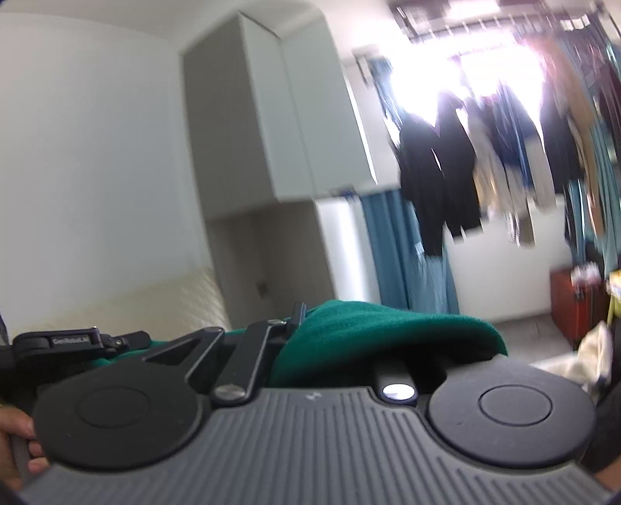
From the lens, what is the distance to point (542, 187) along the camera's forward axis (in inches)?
35.99

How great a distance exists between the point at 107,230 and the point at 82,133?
1.534 feet

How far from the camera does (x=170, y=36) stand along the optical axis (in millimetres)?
1275

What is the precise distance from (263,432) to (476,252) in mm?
2406

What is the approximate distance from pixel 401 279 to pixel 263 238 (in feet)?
3.85

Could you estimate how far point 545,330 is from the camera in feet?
5.40

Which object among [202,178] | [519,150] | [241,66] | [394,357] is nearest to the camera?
[394,357]

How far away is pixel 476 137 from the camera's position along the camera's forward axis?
4.502 feet

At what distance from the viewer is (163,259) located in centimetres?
123.7

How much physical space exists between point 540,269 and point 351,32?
2.36 m

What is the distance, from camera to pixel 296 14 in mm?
1355

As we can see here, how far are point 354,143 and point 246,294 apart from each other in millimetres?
1042

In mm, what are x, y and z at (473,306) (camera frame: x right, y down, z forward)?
(1324, 556, 2123)

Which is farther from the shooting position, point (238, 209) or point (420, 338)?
point (238, 209)

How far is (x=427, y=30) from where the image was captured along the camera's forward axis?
141.2 centimetres

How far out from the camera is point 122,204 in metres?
1.09

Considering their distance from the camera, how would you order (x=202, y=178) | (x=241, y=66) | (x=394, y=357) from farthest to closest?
1. (x=202, y=178)
2. (x=241, y=66)
3. (x=394, y=357)

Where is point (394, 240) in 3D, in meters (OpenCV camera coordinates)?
(0.635, -0.004, 2.263)

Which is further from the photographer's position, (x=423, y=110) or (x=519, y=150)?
(x=423, y=110)

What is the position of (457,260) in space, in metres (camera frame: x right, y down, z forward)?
(1.152, 0.158, 2.139)

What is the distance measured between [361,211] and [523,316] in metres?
1.72

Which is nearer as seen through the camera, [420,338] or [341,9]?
[420,338]

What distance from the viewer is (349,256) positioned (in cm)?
191.0
